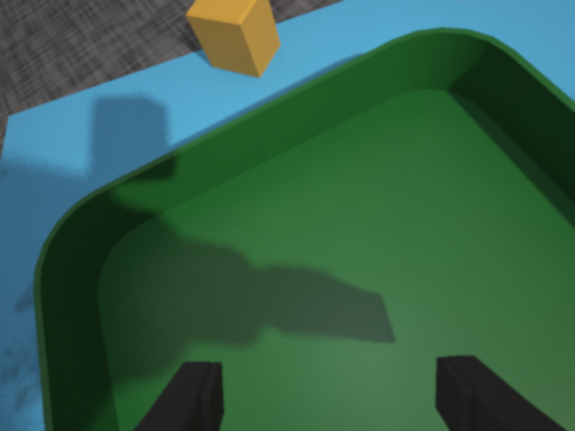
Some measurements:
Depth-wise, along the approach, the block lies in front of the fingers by 10.3 cm.
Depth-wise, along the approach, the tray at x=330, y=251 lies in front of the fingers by 6.0 cm.
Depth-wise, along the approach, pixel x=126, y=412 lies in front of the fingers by 4.3 cm.
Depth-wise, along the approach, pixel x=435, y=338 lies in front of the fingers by 3.4 cm.
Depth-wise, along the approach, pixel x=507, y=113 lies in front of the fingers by 6.6 cm.
